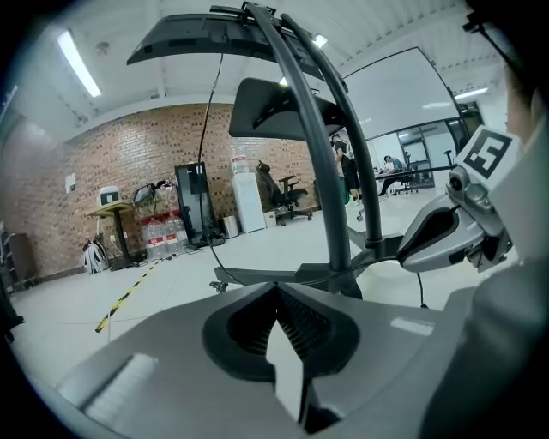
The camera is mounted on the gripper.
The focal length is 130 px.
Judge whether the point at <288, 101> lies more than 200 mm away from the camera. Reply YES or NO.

YES

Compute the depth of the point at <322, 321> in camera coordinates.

53 mm

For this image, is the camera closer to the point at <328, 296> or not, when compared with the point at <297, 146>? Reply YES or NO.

YES

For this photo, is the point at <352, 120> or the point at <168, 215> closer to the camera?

the point at <352, 120>

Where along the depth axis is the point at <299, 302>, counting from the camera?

70 mm

